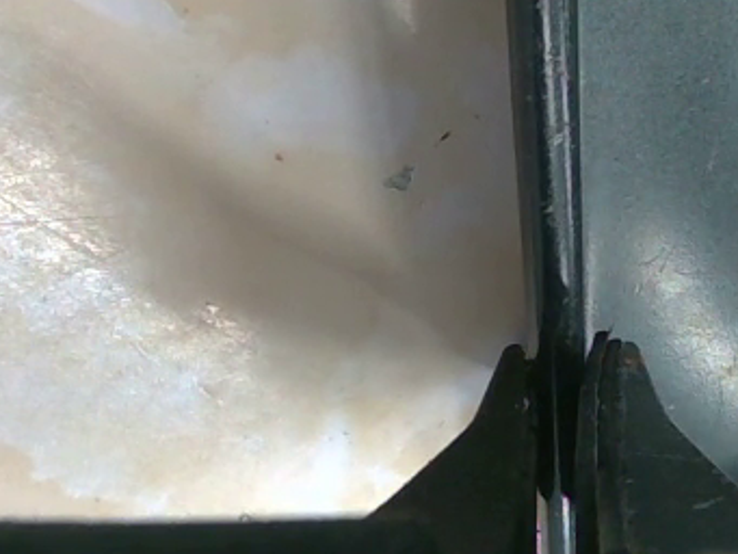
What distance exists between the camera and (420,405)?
0.15m

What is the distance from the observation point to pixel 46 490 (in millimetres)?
145

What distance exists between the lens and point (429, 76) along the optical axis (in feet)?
0.39

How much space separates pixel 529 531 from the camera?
0.08m

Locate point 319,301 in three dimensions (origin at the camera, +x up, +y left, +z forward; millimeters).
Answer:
(-3, 6, 137)

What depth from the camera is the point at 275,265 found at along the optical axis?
0.432 feet

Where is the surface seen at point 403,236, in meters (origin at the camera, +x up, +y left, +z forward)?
(0.006, -0.005, 0.133)

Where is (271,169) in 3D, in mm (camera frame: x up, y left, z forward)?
(14, 12, 123)

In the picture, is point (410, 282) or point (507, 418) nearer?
point (507, 418)

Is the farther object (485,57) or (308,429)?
(308,429)

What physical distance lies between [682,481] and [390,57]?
62 mm

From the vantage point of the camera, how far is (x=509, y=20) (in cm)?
11.7

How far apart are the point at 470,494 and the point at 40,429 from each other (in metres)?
0.07

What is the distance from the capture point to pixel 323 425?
0.493 feet

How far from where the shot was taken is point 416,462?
0.16 meters

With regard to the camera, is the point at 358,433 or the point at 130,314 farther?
the point at 358,433

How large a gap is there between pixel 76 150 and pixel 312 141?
1.05 inches

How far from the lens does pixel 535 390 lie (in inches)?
4.84

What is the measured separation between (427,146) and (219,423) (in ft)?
0.17

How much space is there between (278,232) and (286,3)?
31 millimetres

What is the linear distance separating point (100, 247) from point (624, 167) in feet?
0.23
